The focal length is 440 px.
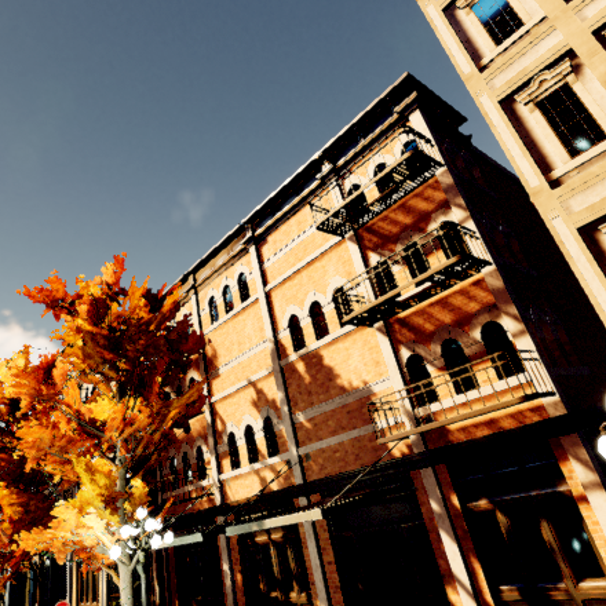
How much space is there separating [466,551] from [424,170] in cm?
799

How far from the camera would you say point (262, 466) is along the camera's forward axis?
13879 mm

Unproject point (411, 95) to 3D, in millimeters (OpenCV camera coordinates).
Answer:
(2743, -5280, 10655)

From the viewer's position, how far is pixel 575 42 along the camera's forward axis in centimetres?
736

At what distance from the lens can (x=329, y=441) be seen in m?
12.0

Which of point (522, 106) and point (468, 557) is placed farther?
point (468, 557)

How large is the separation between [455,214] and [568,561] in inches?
264

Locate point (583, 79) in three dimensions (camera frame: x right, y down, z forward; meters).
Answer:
(4.94, -3.96, 7.42)

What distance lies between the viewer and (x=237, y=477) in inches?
583

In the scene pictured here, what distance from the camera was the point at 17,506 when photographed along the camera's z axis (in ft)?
50.8

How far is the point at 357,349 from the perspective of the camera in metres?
11.7

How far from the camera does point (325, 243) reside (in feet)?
42.3

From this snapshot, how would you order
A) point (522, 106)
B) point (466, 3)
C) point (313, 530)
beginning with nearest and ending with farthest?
point (522, 106) < point (466, 3) < point (313, 530)

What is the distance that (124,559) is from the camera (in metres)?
10.4

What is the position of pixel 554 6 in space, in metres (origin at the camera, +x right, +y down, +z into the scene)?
(4.66, -5.51, 7.63)

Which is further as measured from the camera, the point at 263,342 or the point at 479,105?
the point at 263,342

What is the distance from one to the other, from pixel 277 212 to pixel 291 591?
11.0m

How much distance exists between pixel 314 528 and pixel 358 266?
687 centimetres

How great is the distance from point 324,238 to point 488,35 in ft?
21.3

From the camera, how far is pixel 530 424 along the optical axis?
8458mm

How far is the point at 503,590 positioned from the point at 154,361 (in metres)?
9.63

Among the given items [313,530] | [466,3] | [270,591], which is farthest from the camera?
[270,591]
